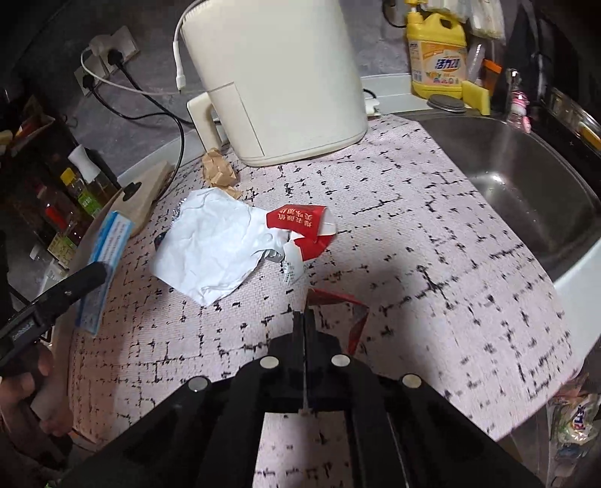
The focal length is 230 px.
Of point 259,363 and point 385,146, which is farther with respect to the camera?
point 385,146

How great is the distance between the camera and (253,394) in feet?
0.206

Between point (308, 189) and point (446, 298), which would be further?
point (308, 189)

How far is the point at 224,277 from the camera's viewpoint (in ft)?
0.704

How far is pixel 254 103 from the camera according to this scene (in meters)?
0.222

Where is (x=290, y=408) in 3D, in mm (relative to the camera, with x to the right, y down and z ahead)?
(-3, 52, 67)

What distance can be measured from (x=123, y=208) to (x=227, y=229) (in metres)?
0.327

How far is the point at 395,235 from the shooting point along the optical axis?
0.640ft

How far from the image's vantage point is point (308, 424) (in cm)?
12.7

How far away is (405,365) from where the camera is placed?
0.440ft

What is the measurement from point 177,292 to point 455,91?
64.0 cm

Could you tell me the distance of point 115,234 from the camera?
0.140m

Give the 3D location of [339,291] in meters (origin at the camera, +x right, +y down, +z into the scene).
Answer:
(0.030, 0.027, 0.181)

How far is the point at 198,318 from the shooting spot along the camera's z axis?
200 mm

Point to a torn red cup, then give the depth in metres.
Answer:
(304,229), 0.192 metres

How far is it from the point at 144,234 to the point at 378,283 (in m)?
0.356

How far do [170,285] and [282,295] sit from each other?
0.140 meters

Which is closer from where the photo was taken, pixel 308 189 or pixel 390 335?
pixel 390 335
